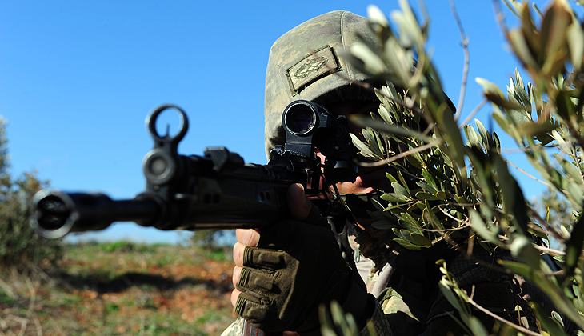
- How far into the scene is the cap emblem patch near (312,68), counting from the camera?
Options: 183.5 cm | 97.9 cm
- 97.9 cm
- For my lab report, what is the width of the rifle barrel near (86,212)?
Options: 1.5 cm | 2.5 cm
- 2.5 cm
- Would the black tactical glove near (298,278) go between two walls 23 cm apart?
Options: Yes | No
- Yes
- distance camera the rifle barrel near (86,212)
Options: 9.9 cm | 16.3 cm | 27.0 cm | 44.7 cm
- 44.7 cm
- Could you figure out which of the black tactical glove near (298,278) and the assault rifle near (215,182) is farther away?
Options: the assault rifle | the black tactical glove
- the black tactical glove
